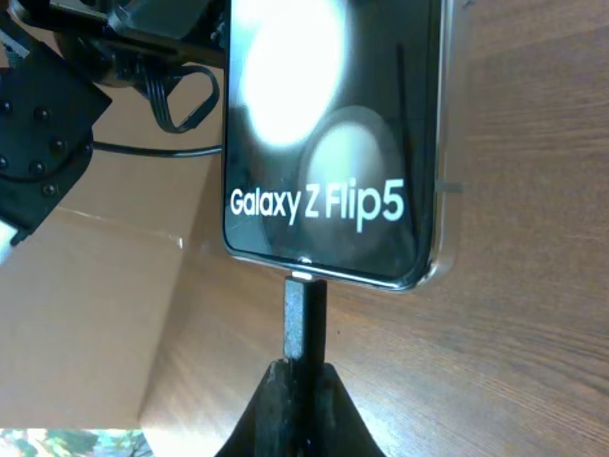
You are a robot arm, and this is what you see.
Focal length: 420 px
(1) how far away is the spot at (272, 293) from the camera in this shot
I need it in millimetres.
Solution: ~596 mm
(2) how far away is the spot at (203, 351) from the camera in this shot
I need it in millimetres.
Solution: ~715 mm
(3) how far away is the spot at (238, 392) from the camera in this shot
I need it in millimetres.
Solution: ~600 mm
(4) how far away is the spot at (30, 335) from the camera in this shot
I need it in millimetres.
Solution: ~775 mm
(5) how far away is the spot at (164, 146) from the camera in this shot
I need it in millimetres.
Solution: ~831 mm
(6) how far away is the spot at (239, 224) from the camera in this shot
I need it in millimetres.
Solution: ~102 mm
